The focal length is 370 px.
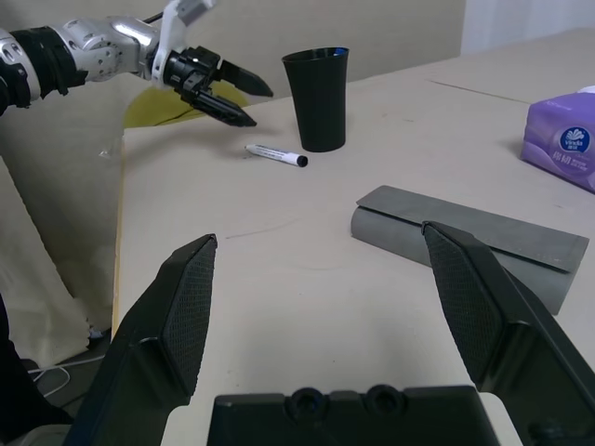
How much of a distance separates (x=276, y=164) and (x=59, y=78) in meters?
0.26

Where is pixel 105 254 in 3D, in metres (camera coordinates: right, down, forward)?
(-0.669, 0.115, 1.282)

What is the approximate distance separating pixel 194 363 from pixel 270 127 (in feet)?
1.81

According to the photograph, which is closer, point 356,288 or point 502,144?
point 356,288

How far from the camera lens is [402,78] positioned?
0.78m

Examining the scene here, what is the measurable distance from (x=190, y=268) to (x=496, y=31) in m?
1.62

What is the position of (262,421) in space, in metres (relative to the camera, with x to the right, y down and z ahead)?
(-0.005, 0.033, 0.060)

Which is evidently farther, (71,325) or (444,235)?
(71,325)

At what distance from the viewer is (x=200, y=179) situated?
1.544 feet

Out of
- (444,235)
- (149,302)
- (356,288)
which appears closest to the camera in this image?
(149,302)

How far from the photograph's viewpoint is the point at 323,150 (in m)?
0.49

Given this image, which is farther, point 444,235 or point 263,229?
point 263,229

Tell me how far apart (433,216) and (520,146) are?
0.24m

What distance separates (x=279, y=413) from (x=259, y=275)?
236 mm

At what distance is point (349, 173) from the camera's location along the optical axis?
0.43 m

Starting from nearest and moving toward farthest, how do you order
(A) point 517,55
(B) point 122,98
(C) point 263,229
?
(C) point 263,229
(A) point 517,55
(B) point 122,98

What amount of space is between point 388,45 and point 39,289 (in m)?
1.44

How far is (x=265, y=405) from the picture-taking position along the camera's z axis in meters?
0.06

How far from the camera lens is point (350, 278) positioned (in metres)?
0.28

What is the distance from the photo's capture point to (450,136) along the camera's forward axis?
0.48 m

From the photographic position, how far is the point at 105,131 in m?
1.10

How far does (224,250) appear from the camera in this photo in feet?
1.09

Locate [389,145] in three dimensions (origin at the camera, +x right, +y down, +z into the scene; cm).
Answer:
(12.6, -10.2, 48.7)
